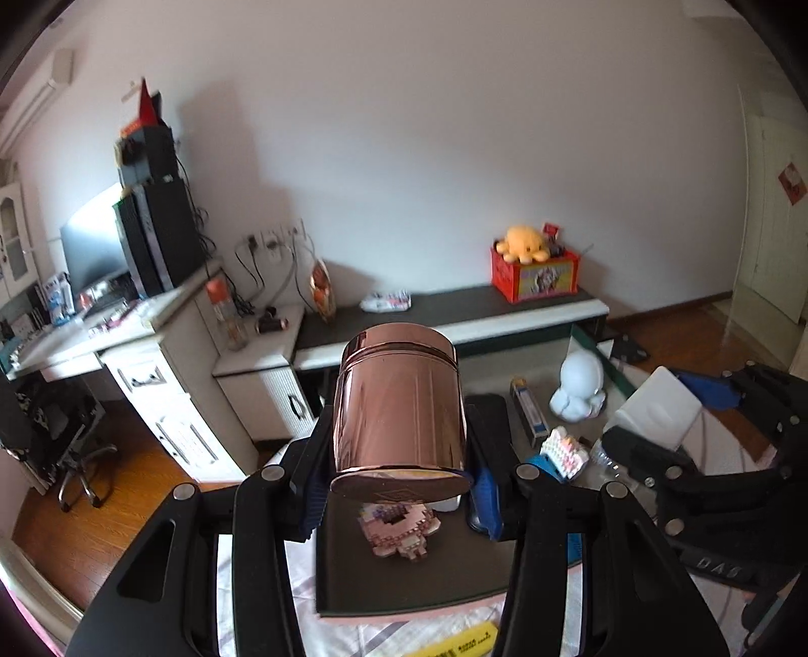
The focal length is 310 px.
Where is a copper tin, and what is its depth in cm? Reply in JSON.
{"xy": [399, 423], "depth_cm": 8.4}
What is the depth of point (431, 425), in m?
0.085
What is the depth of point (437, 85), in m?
0.888
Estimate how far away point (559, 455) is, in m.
0.216
